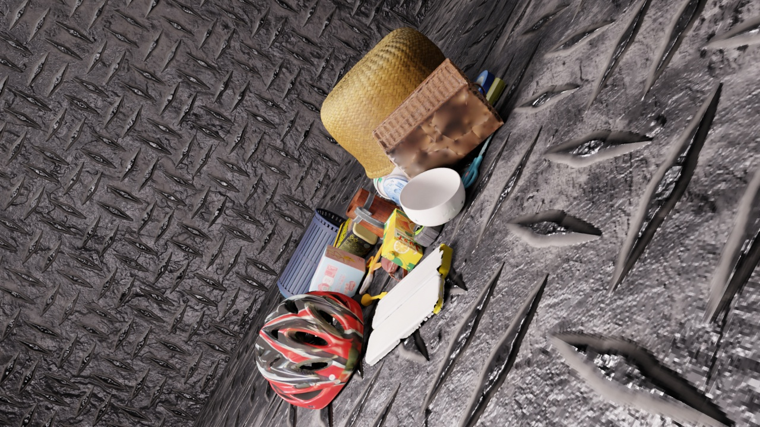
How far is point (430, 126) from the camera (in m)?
0.873
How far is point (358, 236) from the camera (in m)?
1.290
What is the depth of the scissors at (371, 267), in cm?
115.2
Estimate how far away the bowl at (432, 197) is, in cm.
87.2
